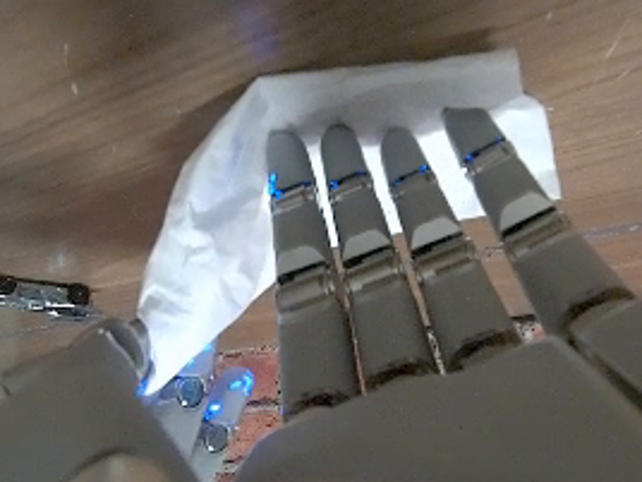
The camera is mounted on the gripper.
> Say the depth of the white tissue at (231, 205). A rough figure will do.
16 centimeters
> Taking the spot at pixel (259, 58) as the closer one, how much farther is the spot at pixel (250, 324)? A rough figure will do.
38 centimeters
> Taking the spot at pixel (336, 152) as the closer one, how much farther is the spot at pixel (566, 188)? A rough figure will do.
10 centimeters
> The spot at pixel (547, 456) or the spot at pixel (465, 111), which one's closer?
the spot at pixel (547, 456)
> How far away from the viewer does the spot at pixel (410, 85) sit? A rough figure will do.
15 centimeters
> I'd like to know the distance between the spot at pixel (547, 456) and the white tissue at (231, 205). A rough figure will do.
12 centimeters
